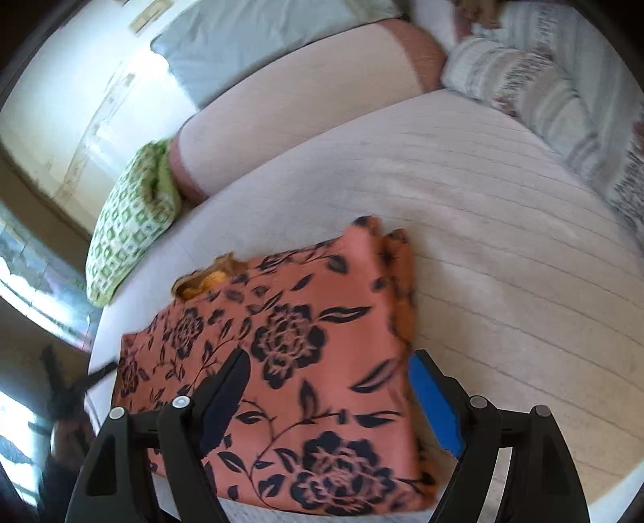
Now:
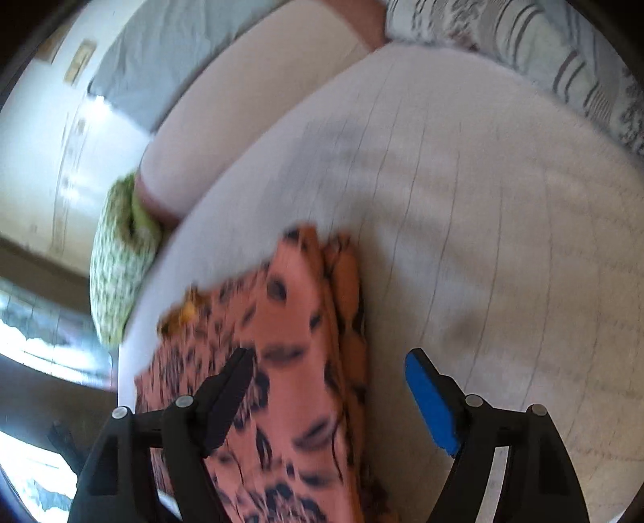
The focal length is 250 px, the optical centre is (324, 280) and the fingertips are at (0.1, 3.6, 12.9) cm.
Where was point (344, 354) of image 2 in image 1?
[400, 322]
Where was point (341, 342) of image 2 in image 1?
[398, 312]
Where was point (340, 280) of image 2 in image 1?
[399, 263]
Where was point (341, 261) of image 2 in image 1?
[402, 249]
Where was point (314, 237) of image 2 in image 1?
[379, 227]
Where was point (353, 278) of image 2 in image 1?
[409, 265]
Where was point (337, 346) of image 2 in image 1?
[398, 312]
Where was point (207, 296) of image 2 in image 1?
[245, 263]
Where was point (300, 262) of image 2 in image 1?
[365, 245]
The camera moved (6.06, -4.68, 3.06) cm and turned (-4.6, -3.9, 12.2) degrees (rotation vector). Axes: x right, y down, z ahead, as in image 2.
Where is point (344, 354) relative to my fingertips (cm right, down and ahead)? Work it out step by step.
Match in image 1: (400, 322)
Lens distortion: small
Without the rotation = (400, 322) rotated by (4.6, 3.9, -12.2) degrees = (423, 283)
Parallax in x = 423 − 344 = 79 px
Pixels from centre = 423 − 324 = 99 px
Depth = (focal length × move right − pixels from centre × move ahead) ÷ parallax = (250 × 6.06 − 99 × 3.06) ÷ 79 = (1515 − 302.94) ÷ 79 = 1212.06 ÷ 79 = 15.3 cm
Right of the camera ≈ 1.3 cm
Down from the camera ≈ 4.7 cm
From the fingertips = (right, down, depth) − fingertips = (1.3, 4.7, 15.3) − (0.1, 3.6, 12.9) = (1.2, 1.1, 2.4) cm
Between the fingers? no
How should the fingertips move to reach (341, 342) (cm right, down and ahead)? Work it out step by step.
Match in image 1: (398, 312)
Lens distortion: small
Without the rotation = (398, 312) rotated by (4.6, 3.9, -12.2) degrees = (420, 274)
Parallax in x = 420 − 341 = 79 px
Pixels from centre = 420 − 324 = 96 px
Depth = (focal length × move right − pixels from centre × move ahead) ÷ parallax = (250 × 6.06 − 96 × 3.06) ÷ 79 = (1515 − 293.76) ÷ 79 = 1221.24 ÷ 79 = 15.5 cm
Right of the camera = (x − centre x) × depth ÷ focal length = (341 − 324) × 15.5 ÷ 250 = 1.1 cm
Down from the camera = (y − centre y) × depth ÷ focal length = (342 − 280) × 15.5 ÷ 250 = 3.8 cm
From the fingertips = (right, down, depth) − fingertips = (1.1, 3.8, 15.5) − (0.1, 3.6, 12.9) = (1.0, 0.2, 2.6) cm
Between the fingers? no
